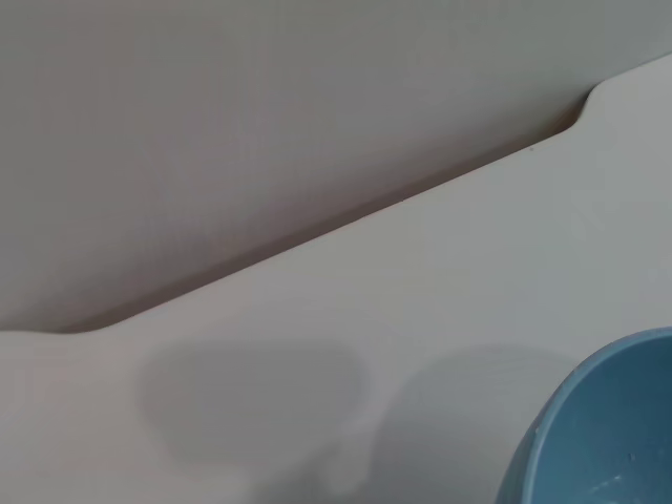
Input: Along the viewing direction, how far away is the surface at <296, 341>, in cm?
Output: around 31.2cm
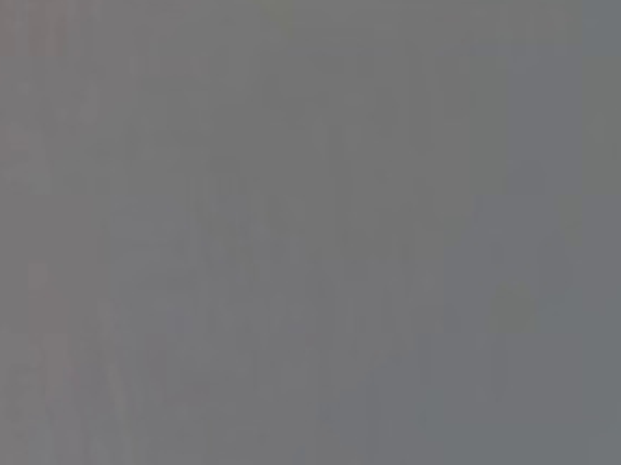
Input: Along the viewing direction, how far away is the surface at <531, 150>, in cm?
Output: around 29.4cm
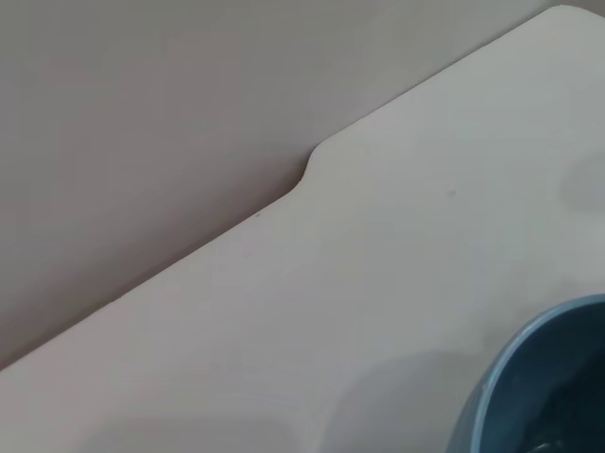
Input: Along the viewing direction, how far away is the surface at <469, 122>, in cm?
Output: around 46.2cm
